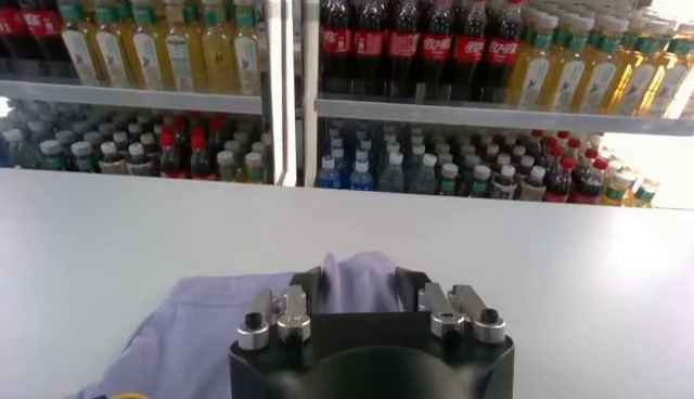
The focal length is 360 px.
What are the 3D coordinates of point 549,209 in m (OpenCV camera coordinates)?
(0.163, 0.005, 0.294)

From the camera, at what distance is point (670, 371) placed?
17.7 cm

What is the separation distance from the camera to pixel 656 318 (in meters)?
0.204

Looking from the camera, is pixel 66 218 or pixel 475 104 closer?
pixel 66 218

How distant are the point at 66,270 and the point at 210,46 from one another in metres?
0.654

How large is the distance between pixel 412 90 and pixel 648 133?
0.509m

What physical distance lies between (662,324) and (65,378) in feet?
1.008

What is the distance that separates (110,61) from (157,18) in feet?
0.448

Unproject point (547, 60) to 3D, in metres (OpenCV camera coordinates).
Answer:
(0.404, -0.296, 0.736)

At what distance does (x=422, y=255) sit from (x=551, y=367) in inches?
3.75

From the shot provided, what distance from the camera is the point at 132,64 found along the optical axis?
768 millimetres

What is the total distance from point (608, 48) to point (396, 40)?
0.427 metres

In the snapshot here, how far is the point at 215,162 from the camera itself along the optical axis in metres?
0.892

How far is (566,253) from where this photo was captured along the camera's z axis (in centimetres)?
24.9

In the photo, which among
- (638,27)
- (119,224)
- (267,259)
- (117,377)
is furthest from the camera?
(638,27)

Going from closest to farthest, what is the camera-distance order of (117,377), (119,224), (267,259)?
(117,377), (267,259), (119,224)

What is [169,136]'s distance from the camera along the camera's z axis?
0.860 m

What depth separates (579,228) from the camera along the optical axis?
273mm

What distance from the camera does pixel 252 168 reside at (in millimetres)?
856

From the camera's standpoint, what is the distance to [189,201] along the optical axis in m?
0.284

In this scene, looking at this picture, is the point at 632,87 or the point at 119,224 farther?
the point at 632,87

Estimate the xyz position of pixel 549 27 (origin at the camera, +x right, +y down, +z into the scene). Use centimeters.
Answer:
(38.5, -34.3, 69.3)

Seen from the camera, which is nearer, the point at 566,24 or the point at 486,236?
the point at 486,236
